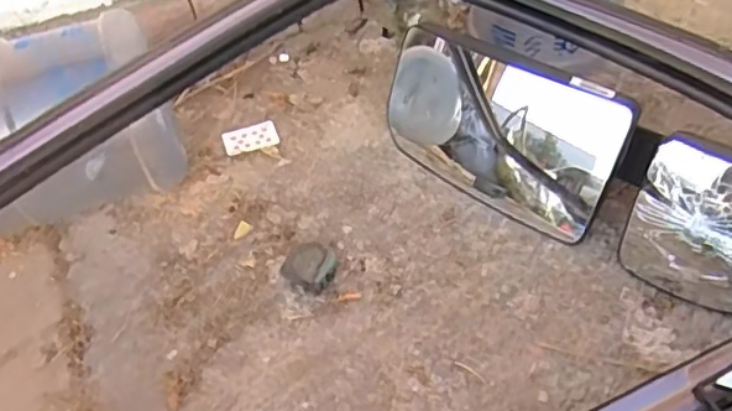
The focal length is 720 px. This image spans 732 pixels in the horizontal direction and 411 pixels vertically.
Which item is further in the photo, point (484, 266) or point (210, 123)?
point (210, 123)

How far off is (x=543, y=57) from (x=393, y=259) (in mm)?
441

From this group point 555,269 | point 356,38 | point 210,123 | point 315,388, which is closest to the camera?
point 315,388

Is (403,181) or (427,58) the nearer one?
(403,181)

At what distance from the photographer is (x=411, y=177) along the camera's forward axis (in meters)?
1.09

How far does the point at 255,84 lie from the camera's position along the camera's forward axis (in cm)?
125.0

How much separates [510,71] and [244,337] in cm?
85.9

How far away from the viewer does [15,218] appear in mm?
1082

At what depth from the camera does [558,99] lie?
1.42 meters

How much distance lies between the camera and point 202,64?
0.92 meters

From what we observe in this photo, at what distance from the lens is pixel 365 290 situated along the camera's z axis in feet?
3.13

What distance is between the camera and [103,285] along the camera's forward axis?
100.8 cm

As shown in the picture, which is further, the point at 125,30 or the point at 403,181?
the point at 403,181

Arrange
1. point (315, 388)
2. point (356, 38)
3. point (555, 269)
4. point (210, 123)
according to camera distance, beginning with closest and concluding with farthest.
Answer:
point (315, 388)
point (555, 269)
point (210, 123)
point (356, 38)

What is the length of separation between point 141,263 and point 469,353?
0.48m

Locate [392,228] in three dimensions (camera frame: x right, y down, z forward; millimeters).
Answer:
(38, 33, 1030)

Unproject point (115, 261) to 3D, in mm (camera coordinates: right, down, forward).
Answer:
(-361, 81, 1031)

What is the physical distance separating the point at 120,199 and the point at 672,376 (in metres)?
0.81

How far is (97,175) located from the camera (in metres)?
1.12

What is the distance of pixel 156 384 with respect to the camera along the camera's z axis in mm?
889

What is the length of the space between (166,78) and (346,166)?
0.32 m

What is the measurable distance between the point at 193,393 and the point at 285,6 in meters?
0.50

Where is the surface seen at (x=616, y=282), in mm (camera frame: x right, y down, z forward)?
(326, 101, 933)
